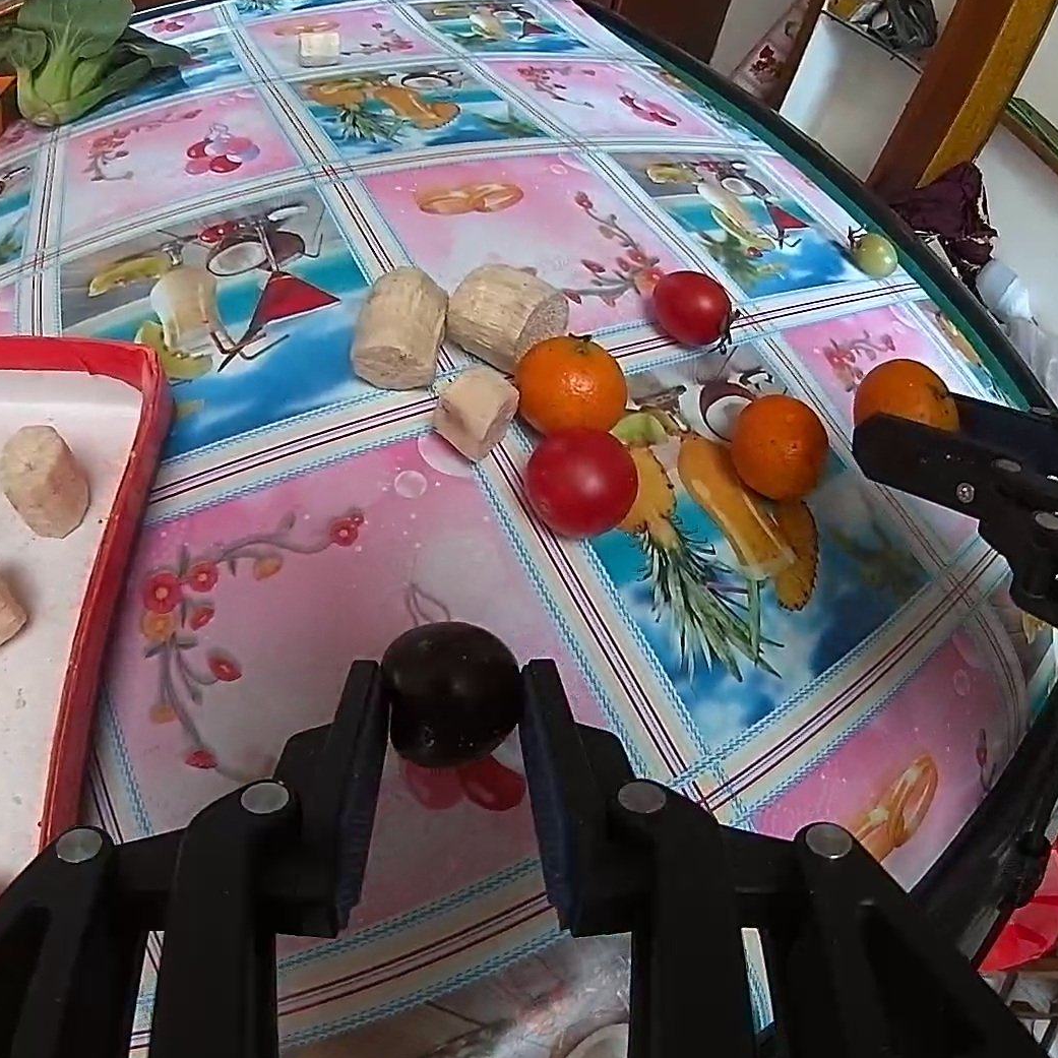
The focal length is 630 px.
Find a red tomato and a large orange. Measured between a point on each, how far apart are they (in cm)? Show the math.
Red tomato: at (580, 471), depth ~ 16.7 cm
Large orange: at (569, 383), depth ~ 18.0 cm
Gap across the image ~ 2.7 cm
Depth gap = 18.0 - 16.7 = 1.3 cm
Straight-line distance = sqrt(gap across the image**2 + depth gap**2) = sqrt(2.7**2 + 1.3**2) = 3.0 cm
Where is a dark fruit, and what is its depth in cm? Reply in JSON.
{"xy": [456, 695], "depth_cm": 10.5}
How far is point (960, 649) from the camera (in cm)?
17.0
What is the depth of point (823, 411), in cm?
22.7
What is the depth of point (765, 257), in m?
0.278
